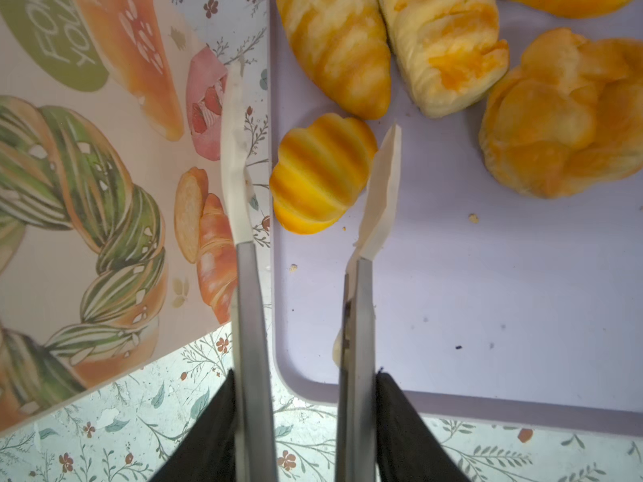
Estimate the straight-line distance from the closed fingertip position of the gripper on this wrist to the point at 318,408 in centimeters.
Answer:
15.1

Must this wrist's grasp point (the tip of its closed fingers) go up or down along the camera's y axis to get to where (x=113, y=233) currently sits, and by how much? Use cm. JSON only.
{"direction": "up", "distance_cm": 5.1}

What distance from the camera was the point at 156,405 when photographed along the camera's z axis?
0.255 meters

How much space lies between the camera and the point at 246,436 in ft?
0.243

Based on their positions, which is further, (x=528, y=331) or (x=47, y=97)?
(x=528, y=331)

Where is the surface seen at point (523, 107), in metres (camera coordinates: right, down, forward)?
(0.114, -0.071, 0.156)

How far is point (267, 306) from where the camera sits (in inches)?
9.24

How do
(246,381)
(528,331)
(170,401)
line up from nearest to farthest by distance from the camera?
(246,381)
(528,331)
(170,401)

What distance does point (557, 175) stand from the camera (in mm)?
156

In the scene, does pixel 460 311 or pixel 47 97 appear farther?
pixel 460 311

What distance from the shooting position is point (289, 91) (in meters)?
0.228

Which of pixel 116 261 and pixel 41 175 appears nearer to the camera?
pixel 41 175

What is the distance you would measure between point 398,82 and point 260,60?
12.4 centimetres

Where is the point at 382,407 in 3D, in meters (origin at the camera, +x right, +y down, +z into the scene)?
(0.018, 0.046, 0.082)

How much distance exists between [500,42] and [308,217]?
15.6 centimetres

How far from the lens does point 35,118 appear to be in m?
0.086

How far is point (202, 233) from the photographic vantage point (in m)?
0.183

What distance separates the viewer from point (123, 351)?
121 millimetres

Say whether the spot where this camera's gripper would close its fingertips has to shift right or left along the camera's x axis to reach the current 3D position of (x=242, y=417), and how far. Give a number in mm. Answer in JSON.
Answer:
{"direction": "left", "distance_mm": 18}

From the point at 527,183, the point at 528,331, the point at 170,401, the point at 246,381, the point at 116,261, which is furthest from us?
the point at 170,401

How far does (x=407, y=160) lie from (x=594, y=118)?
0.329 feet

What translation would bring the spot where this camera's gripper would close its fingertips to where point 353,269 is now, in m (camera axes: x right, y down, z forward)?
(0.016, -0.039, 0.002)

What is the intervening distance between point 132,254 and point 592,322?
278 mm

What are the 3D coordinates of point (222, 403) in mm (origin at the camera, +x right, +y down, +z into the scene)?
(-28, 43, 76)

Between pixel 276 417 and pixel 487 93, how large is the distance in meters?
0.288

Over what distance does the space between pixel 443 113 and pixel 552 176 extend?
7.3 centimetres

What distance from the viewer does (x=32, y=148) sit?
8.4cm
